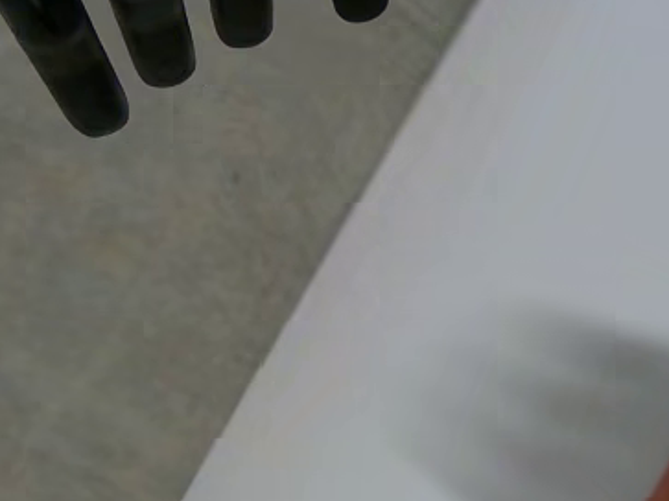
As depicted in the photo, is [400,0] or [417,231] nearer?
[417,231]

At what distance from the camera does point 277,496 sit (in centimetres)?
45.5

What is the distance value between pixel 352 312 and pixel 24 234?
0.257 metres

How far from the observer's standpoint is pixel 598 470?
0.244m

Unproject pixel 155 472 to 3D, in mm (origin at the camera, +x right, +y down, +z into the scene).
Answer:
(-151, 188, 610)

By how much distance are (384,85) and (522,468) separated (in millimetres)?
430

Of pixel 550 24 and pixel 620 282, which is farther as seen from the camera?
pixel 550 24

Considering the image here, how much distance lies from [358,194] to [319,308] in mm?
120

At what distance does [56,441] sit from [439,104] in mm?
410

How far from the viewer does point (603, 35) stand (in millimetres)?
411

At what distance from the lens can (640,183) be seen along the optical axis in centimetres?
31.0

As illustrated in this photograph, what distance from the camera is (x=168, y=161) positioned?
0.589m

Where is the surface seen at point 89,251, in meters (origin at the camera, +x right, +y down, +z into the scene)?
(-0.190, 0.002, 0.577)

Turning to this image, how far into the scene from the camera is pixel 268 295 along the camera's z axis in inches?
24.62

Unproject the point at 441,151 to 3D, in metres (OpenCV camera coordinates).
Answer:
(0.078, -0.071, 0.529)

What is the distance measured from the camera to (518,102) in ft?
1.510

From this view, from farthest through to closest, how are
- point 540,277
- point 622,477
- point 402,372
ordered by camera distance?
point 402,372 → point 540,277 → point 622,477

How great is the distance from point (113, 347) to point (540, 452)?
40.7 centimetres

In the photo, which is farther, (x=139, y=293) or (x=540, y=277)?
(x=139, y=293)

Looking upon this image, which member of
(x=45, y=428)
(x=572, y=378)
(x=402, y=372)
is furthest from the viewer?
(x=45, y=428)

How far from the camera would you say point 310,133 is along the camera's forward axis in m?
0.623

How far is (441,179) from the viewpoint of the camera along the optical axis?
0.500 meters

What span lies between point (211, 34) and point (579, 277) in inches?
15.27
